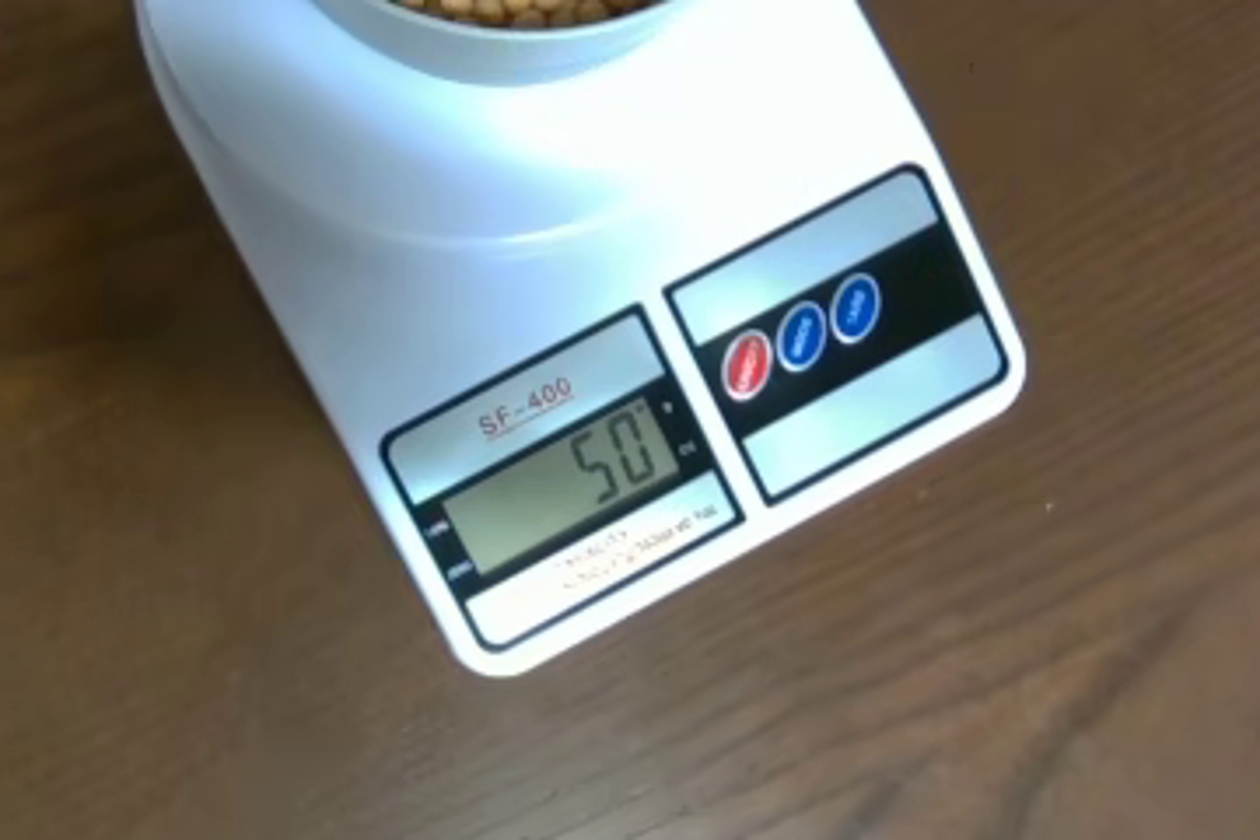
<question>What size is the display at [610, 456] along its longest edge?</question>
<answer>5.1 cm</answer>
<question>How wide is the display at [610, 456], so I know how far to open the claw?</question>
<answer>1.9 cm</answer>
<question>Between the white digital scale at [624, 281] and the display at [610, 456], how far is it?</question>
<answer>3.9 cm</answer>
